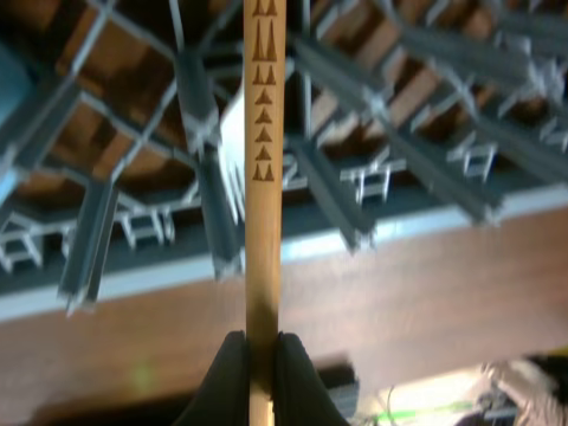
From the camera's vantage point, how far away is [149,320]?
0.890ft

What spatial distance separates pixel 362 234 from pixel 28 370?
27.4 cm

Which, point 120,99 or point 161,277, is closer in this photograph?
point 120,99

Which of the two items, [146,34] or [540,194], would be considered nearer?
[146,34]

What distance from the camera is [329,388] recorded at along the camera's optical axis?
353 mm

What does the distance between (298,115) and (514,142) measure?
11.5cm

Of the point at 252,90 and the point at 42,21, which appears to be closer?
the point at 252,90

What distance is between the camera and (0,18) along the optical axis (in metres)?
0.152

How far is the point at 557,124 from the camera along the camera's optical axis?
23.9 cm

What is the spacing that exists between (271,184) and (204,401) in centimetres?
4.4

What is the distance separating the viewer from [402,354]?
0.374 meters

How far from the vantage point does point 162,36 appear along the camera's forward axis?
0.560 feet

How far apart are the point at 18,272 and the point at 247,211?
0.601ft

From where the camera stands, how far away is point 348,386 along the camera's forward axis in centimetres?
34.9

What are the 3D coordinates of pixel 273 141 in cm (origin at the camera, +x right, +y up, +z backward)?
(-0.2, 1.5, -8.1)

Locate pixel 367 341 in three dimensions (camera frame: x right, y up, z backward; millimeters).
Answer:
(74, -115, -347)

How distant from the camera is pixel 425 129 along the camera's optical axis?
0.766 ft

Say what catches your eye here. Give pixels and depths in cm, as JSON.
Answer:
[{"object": "thin wooden stick", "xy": [263, 178], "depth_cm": 8.3}]
